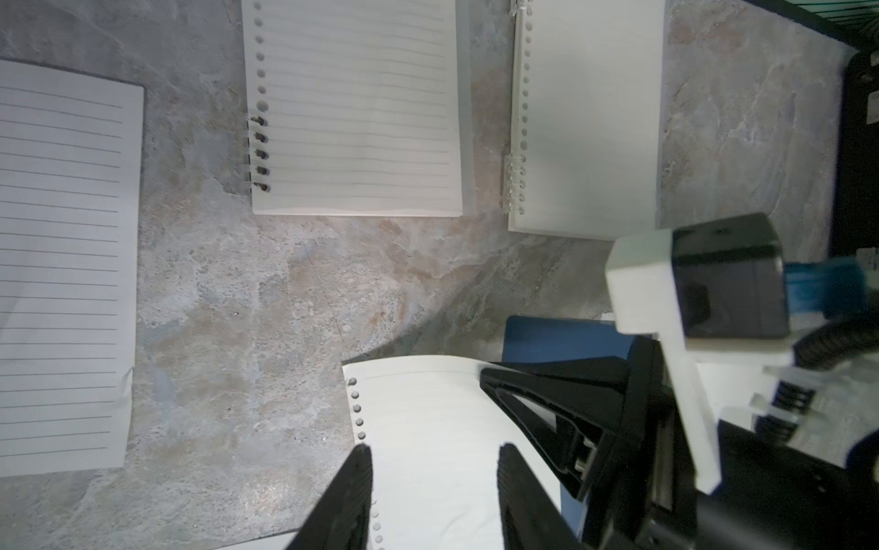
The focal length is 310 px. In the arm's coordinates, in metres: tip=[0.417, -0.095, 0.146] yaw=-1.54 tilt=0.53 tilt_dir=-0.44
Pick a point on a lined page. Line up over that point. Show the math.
Lined page: pixel (71, 119)
Where the gripper would land: (385, 352)
Error right in the image ≈ -0.182 m
Error up in the image ≈ 0.139 m
Image right, in the arm's axes = (cos(yaw), sin(yaw)) = (cos(-1.54), sin(-1.54)) = (0.031, -1.000)
Image up, in the arm's axes = (-sin(yaw), cos(yaw)) = (1.000, 0.031)
Move = error right × image right + error up × image up = -0.182 × (0.031, -1.000) + 0.139 × (1.000, 0.031) = (0.133, 0.186) m
New position = tip + move = (0.417, -0.095) + (0.133, 0.186) = (0.550, 0.091) m
Length of the move = √(0.133² + 0.186²) = 0.229 m
Already lined up (within 0.02 m)? 0.229 ≥ 0.02, so no
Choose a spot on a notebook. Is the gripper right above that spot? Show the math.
Notebook: pixel (587, 63)
Where the gripper would land: (385, 352)
Error right in the image ≈ 0.170 m
Error up in the image ≈ 0.222 m
Image right, in the arm's axes = (cos(yaw), sin(yaw)) = (cos(-1.54), sin(-1.54)) = (0.031, -1.000)
Image up, in the arm's axes = (-sin(yaw), cos(yaw)) = (1.000, 0.031)
Move = error right × image right + error up × image up = 0.170 × (0.031, -1.000) + 0.222 × (1.000, 0.031) = (0.227, -0.163) m
New position = tip + move = (0.417, -0.095) + (0.227, -0.163) = (0.644, -0.258) m
Length of the move = √(0.227² + (-0.163)²) = 0.279 m
Lined up (within 0.02 m)? 0.279 ≥ 0.02, so no
